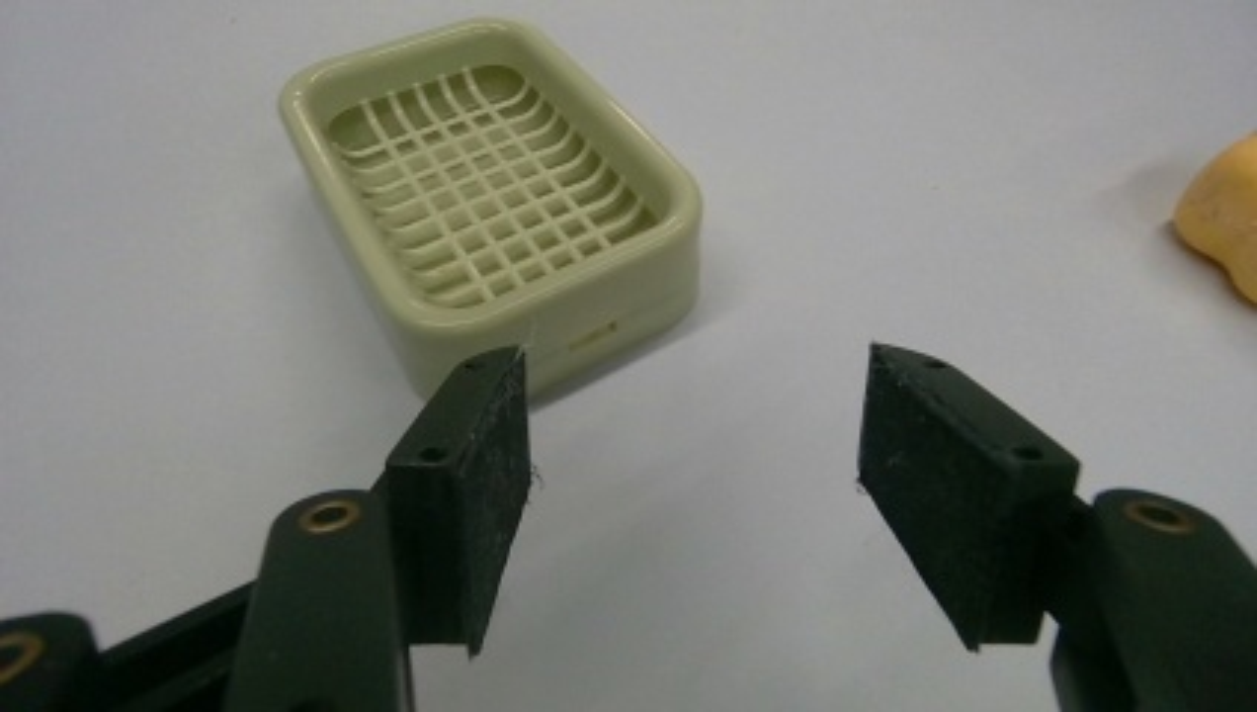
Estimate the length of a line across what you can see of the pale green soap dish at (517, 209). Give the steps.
Physical span ~ 8.4 cm
Edges: (356, 263), (635, 124)
Span in pixels = sqrt((635 - 356)**2 + (263 - 124)**2) = 312 px
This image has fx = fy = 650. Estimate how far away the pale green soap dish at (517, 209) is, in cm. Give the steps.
Distance from the camera = focal length * physical span / span in pixels = 650 * 8.4 / 312 = 17.5 cm
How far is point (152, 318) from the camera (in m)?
0.180
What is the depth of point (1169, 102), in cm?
24.6
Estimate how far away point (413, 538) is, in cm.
7.1
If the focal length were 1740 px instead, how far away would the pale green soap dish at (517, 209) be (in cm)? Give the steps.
Distance from the camera = focal length * physical span / span in pixels = 1740 * 8.4 / 312 = 46.8 cm
